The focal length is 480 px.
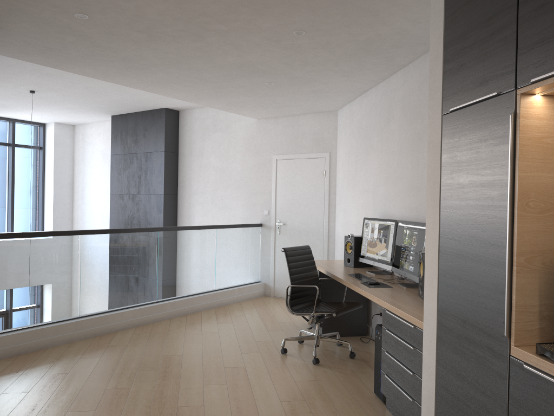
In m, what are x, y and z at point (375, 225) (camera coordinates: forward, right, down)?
(4.73, 0.97, 0.17)

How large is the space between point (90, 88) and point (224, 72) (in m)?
3.02

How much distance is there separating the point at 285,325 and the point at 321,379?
5.68 feet

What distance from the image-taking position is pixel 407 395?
2903 millimetres

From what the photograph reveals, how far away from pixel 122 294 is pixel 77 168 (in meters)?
5.83

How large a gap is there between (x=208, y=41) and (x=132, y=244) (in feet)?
8.46

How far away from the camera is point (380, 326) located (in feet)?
11.5

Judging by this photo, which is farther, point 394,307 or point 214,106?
point 214,106

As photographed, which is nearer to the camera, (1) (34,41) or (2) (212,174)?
(1) (34,41)

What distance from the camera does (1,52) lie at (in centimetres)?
426

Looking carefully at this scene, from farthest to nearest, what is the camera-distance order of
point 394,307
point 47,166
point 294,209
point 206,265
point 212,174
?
point 47,166
point 212,174
point 294,209
point 206,265
point 394,307

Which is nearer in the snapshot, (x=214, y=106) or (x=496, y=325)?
(x=496, y=325)

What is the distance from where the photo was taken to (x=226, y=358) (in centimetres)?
435

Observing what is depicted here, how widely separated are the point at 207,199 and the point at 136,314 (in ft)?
9.80

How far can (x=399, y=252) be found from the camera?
13.7 feet

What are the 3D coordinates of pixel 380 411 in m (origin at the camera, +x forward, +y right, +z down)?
(3.29, 0.71, 1.39)

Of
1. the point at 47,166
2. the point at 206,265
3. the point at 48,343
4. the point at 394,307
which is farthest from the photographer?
the point at 47,166

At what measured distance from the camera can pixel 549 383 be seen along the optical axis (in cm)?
175

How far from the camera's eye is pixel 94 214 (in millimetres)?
9868

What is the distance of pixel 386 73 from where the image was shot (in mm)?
4681

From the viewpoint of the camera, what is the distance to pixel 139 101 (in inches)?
301

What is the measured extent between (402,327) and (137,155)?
6680 millimetres

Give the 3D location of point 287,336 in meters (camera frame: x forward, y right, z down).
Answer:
(5.10, 0.11, 1.36)
